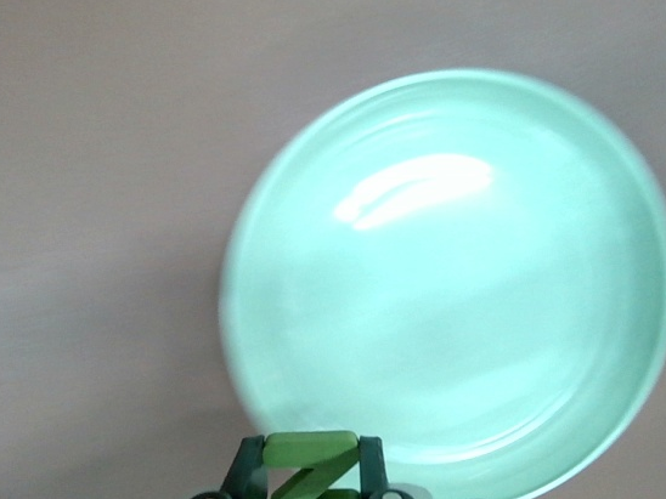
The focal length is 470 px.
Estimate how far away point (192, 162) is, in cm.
21.2
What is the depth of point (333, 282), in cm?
21.8
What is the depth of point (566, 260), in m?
0.219
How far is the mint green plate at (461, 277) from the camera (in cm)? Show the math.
Physical size ≈ 20.4 cm
Edges: (252, 192), (660, 368)
Size in the image = √((660 - 252)² + (368 - 192)²) = 444 px
Depth = focal length × physical size / size in the image = 470 × 20.4 / 444 = 21.6 cm
